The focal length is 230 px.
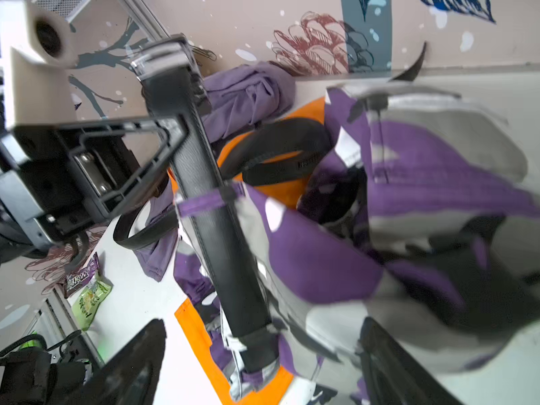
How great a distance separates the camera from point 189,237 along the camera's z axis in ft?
0.569

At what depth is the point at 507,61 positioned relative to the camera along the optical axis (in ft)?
1.260

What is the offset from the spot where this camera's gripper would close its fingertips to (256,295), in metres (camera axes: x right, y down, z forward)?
(-0.008, 0.018, 0.082)

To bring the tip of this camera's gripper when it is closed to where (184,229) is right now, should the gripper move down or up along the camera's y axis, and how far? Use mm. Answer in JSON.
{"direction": "up", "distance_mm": 30}

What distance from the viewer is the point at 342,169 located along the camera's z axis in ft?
0.774

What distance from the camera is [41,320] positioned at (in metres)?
0.589

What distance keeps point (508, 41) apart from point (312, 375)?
1.741 ft

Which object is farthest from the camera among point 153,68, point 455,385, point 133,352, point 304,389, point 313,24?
point 313,24

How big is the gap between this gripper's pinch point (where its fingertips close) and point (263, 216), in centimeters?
7.1

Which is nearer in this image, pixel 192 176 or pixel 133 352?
pixel 133 352

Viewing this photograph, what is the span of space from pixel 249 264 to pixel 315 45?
52.0 centimetres

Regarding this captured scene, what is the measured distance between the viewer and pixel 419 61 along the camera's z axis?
408 mm

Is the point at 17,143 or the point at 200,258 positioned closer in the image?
the point at 17,143

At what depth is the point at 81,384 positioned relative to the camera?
420 millimetres

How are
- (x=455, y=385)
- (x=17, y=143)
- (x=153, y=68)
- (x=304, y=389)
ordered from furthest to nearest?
(x=304, y=389) > (x=455, y=385) > (x=153, y=68) > (x=17, y=143)

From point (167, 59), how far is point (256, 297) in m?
0.177

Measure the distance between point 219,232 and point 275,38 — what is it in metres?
0.543

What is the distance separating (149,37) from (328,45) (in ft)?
1.787

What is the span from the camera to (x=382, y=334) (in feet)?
0.273

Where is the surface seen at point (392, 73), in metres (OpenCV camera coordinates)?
(0.250, -0.246, 0.471)

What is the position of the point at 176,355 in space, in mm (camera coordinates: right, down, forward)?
(-165, 249, 393)

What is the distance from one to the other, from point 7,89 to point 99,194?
7.5cm

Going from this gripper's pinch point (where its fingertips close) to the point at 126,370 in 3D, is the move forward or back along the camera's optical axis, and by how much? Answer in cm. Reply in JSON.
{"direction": "back", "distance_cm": 2.8}

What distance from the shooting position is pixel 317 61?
543mm

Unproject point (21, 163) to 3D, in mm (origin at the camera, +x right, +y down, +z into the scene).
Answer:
(-143, -21, 125)

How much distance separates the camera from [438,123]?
0.505 ft

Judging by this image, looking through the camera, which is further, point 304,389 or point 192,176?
point 304,389
